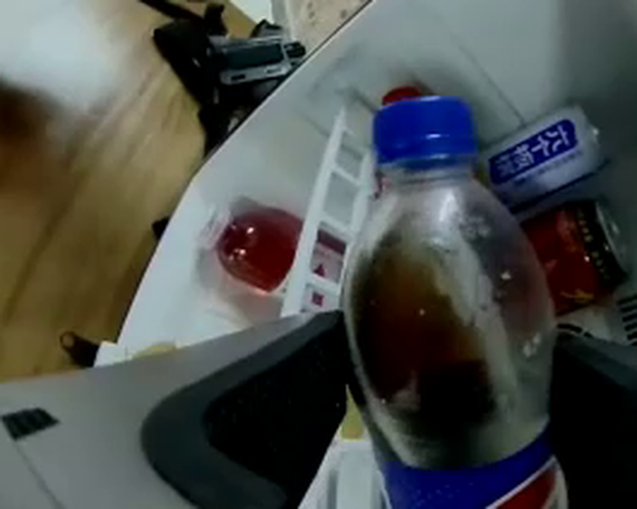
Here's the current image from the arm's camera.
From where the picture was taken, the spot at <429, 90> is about 218 millimetres away.
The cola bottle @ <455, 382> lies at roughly 80 millimetres from the camera.
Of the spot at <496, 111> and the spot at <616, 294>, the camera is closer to the spot at <616, 294>.
